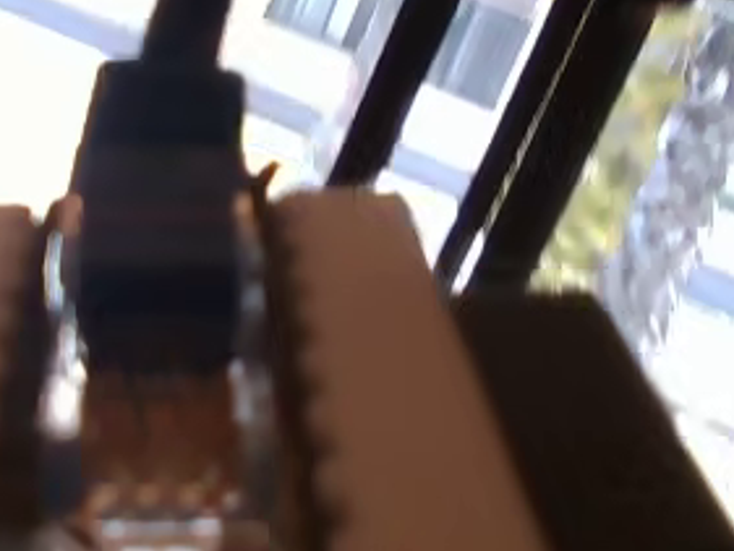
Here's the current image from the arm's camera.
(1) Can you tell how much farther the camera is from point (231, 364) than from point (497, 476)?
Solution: About 2.2 centimeters
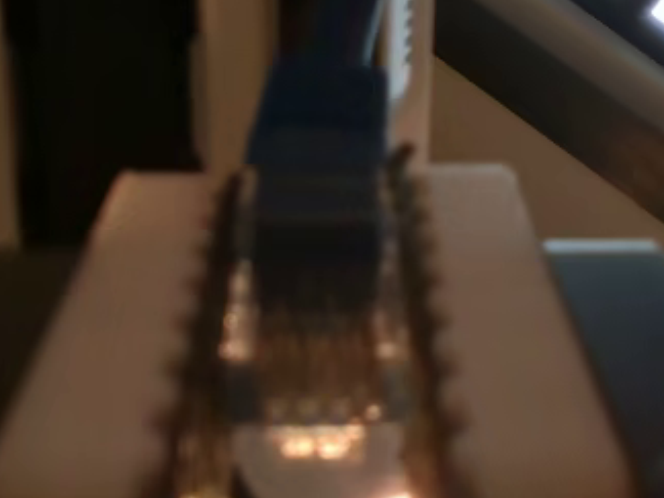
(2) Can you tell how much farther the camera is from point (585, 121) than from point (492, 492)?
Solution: About 211.5 centimeters
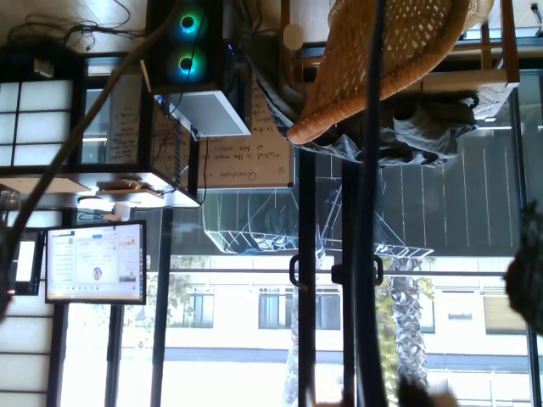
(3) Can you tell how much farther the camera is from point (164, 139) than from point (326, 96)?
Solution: About 81.6 centimeters
